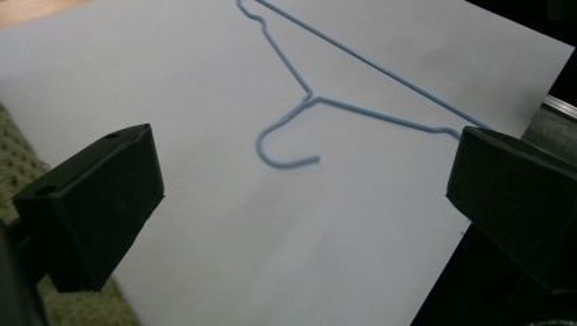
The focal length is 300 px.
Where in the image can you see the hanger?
[309,98]

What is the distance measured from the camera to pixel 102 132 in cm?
26.7

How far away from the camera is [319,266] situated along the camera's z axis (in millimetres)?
220

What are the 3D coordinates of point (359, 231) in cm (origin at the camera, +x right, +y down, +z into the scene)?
(5.8, 5.6, 24.0)

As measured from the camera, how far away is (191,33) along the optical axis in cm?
36.4

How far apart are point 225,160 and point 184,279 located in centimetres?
10.3

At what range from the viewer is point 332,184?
26.3cm

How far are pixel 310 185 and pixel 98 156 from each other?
204 mm

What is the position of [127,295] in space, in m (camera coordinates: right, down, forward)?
(-0.107, 0.088, 0.194)

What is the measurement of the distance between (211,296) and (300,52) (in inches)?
11.43

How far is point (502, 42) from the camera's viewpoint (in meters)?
0.428

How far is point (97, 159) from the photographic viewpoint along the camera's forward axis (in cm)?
6.5

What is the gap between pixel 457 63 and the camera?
38.9 centimetres

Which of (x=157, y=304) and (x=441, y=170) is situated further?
(x=441, y=170)

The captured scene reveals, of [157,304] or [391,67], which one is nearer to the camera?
[157,304]

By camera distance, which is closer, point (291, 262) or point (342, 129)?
point (291, 262)

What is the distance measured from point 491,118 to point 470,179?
317 mm

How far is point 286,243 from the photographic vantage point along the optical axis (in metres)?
0.227
